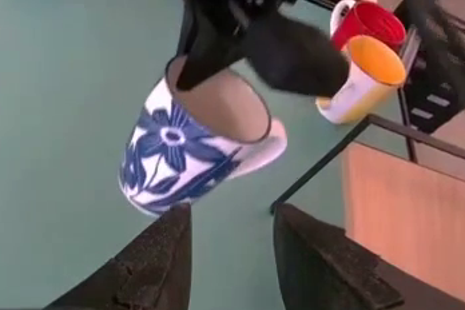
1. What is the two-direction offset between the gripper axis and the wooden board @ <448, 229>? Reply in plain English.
The horizontal and vertical correction to target the wooden board @ <448, 229> is 20.1 cm to the right and 13.2 cm down.
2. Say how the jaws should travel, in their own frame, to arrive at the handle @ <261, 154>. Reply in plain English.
Measured from the fingertips in the gripper's frame, the handle @ <261, 154> lies 3.4 cm to the right, 4.9 cm down and 17.6 cm forward.
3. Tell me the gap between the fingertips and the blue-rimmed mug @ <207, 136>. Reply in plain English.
The separation between the fingertips and the blue-rimmed mug @ <207, 136> measures 16.1 cm.
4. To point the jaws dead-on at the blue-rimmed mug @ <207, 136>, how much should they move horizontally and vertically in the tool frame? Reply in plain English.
In the end effector's frame, pointing the fingers straight at the blue-rimmed mug @ <207, 136> calls for a shift of 0.3 cm to the left and 3.1 cm down.
